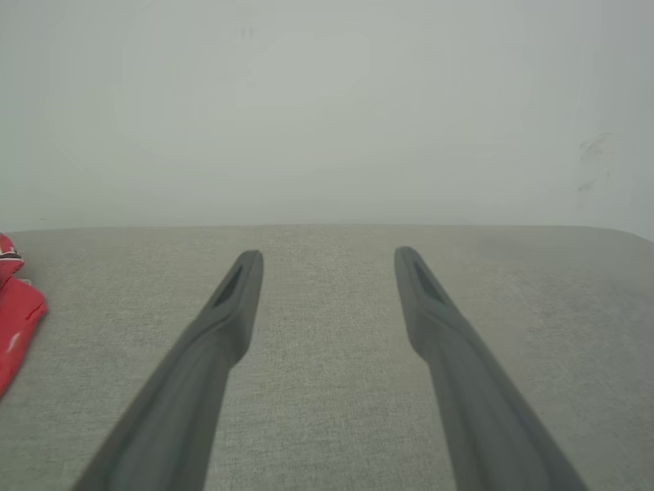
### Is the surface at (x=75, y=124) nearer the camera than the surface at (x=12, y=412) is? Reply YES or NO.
NO

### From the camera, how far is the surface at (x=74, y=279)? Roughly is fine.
about 13 in

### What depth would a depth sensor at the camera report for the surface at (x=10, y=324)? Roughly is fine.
about 10 in

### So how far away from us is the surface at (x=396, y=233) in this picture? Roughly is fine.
about 18 in

